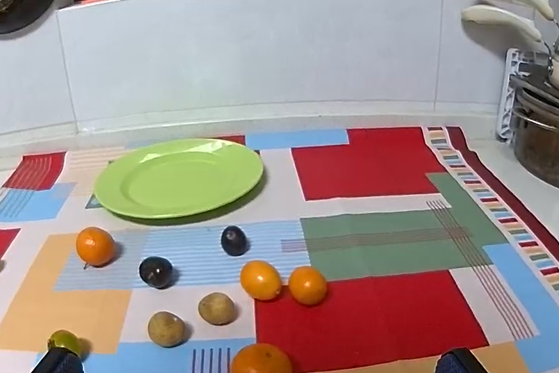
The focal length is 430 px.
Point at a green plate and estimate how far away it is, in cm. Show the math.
Pixel: (179, 179)
Edge pixels: (93, 187), (264, 172)
Apparent span = √((264 − 93)² + (187 − 172)²) = 172 px
Real span ≈ 21.9 cm
Distance from the camera = focal length × real span / apparent span = 430 × 21.9 / 172 = 54.8 cm
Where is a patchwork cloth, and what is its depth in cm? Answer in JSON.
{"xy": [362, 162], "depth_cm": 57.9}
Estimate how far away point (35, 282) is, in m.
0.390
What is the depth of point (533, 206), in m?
0.470
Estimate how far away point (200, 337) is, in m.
0.329
